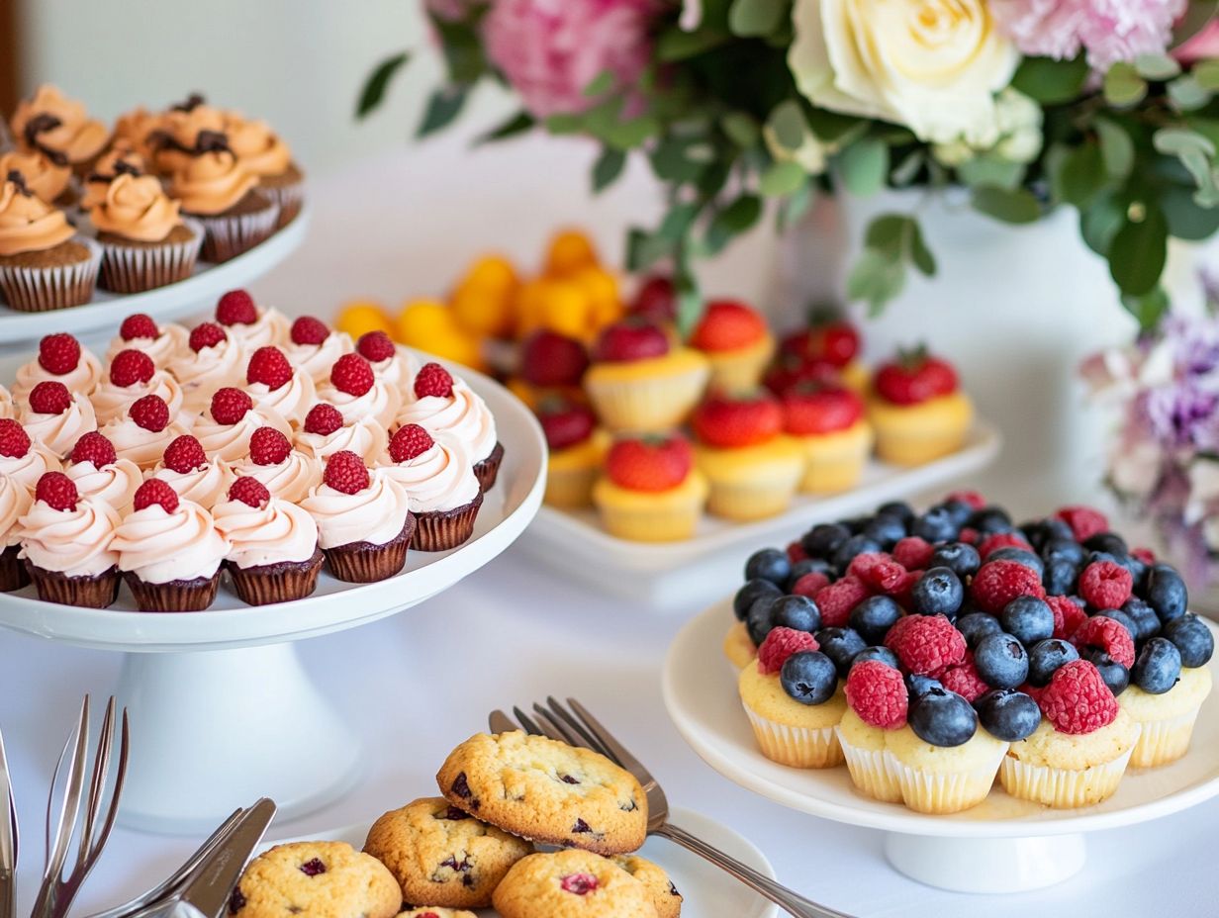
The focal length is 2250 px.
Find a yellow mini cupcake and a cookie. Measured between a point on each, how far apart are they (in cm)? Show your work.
Yellow mini cupcake: pixel (651, 491), depth: about 107.0 cm
Cookie: pixel (546, 791), depth: about 78.4 cm
Difference in the image plane: about 10.9 cm
Depth difference = 107.0 - 78.4 = 28.6 cm
Distance = sqrt(difference in the image plane^2 + depth difference^2) = sqrt(10.9^2 + 28.6^2) = 30.6 cm
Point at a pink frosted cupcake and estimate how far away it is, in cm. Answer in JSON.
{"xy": [69, 545], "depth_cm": 79.1}
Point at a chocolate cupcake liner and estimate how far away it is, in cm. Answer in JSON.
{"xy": [148, 263], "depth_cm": 97.9}
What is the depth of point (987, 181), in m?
1.020
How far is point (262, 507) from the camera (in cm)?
81.2
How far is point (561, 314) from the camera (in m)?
1.225
